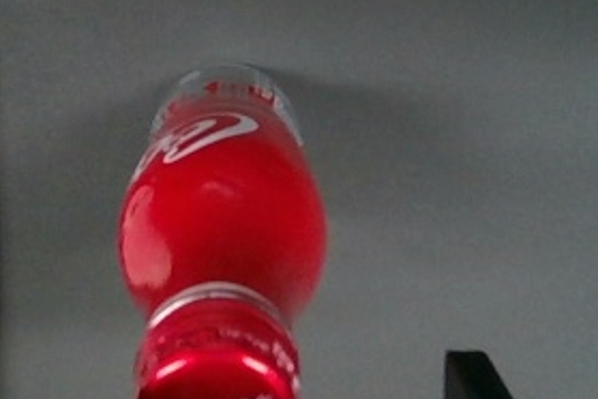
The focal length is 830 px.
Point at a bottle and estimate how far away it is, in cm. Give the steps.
Pixel: (221, 222)
Endpoints: (125, 277), (318, 277)
Size in pixels = 318 - 125 = 193 px
Physical size: about 4.3 cm
Depth = focal length * physical size / size in pixels = 830 * 4.3 / 193 = 18.5 cm
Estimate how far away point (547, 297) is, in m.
0.320
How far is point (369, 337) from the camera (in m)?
0.320
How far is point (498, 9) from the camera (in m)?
0.297
